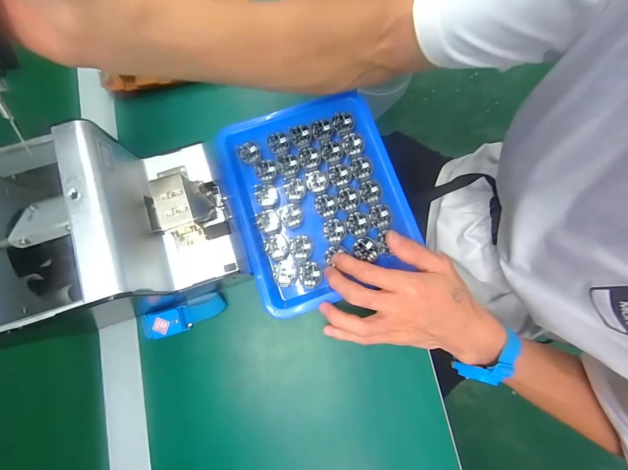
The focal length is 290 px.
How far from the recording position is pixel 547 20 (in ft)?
0.659

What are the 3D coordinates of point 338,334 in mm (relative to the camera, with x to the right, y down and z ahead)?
(23, 94, 276)

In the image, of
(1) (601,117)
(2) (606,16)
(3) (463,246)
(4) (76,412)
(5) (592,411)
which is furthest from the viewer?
(4) (76,412)

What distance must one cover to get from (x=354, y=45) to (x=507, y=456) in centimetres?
139.0

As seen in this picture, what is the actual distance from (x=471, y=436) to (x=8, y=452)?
1.642 meters

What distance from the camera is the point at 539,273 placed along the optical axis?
0.324 m

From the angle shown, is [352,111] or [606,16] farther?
[352,111]

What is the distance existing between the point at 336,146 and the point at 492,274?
0.326 metres

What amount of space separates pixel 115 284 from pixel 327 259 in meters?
0.188

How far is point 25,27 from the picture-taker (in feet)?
0.495

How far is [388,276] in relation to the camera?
0.264 metres

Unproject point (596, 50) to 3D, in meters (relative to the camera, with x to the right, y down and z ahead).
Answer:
(0.193, -0.126, 0.198)

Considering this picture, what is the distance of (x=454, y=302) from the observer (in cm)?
26.7

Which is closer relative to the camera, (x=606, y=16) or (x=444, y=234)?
(x=606, y=16)

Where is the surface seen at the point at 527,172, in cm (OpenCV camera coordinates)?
(21.0, -6.1, 28.6)

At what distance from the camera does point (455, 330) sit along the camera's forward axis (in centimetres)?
26.9

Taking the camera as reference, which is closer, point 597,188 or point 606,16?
point 606,16

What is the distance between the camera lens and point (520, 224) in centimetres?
32.7

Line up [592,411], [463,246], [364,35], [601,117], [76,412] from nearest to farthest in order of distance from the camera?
1. [601,117]
2. [364,35]
3. [592,411]
4. [463,246]
5. [76,412]

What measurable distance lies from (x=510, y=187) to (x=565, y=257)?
88 mm

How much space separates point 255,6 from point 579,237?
0.329 metres

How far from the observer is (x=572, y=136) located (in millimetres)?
231

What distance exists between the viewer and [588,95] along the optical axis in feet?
0.698
